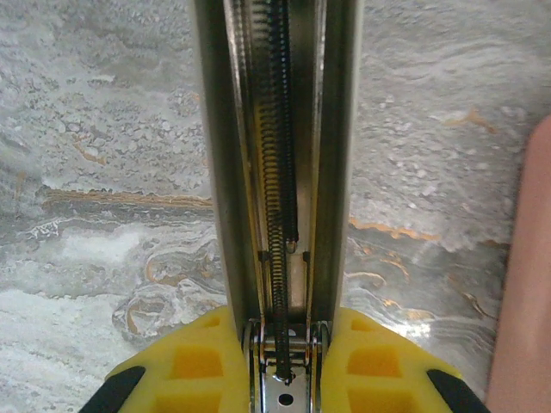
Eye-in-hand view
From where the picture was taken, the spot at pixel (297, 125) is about 6.4 cm away.
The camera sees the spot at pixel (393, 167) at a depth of 13.5 cm.
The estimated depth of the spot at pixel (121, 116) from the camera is 13.2 cm.
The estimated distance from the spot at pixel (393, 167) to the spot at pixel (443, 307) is 6.7 cm.
